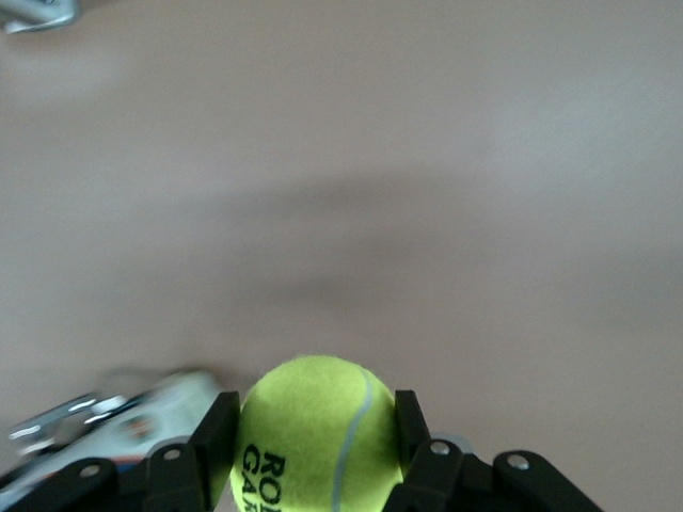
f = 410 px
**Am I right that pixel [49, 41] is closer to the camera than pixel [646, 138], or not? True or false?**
False

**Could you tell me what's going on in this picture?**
A black gripper is holding a yellow-green tennis ball above a plain greyish-beige surface, with a blurry pale object and some shiny metal at the left.

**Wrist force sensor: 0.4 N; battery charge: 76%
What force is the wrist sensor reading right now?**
The wrist force sensor reads 0.4 N.

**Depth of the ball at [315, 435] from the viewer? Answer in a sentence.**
Its depth is about 13.6 centimetres.

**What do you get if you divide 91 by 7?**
It's 13.

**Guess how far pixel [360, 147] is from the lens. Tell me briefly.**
About 38.5 centimetres.

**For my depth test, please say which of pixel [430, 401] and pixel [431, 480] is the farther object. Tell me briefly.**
Pixel [430, 401], I'd say.

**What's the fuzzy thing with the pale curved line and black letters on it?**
It's a tennis ball.

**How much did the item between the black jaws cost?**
Can't tell from the photo.

